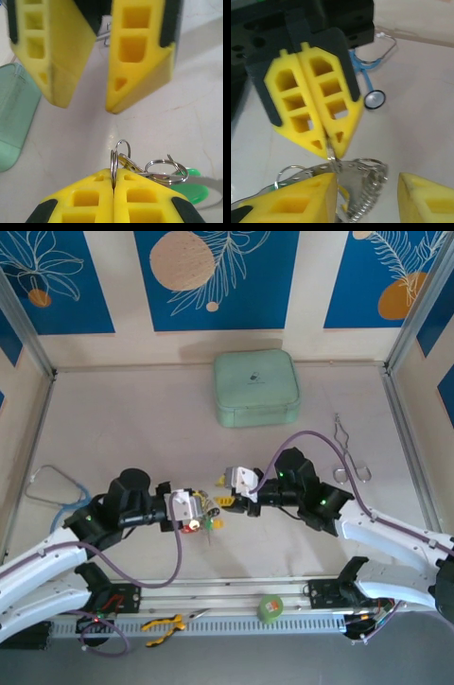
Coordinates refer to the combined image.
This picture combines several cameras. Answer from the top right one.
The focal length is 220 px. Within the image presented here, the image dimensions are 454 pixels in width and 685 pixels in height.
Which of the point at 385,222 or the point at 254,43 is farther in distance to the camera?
the point at 385,222

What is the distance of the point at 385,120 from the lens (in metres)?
0.401

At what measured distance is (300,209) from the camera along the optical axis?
0.248ft

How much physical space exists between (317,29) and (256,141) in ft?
0.875

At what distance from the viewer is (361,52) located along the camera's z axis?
54.1 cm

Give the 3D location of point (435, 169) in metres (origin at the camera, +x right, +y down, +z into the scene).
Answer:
(0.154, 0.096, 0.345)

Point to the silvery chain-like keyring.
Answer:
(365, 199)

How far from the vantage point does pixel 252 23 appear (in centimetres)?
11.2

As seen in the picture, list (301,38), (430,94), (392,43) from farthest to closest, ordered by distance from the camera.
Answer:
(392,43), (430,94), (301,38)

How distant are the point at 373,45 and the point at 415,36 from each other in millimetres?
211

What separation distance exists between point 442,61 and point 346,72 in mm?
570

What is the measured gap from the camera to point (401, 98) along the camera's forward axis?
0.451 meters

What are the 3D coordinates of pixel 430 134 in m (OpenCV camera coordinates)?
(0.167, 0.043, 0.396)

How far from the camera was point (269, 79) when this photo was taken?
0.113m

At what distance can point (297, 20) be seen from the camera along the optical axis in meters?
0.108

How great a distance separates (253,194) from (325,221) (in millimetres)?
246

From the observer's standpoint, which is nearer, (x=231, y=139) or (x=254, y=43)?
(x=254, y=43)

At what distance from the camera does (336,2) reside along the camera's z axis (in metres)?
0.127
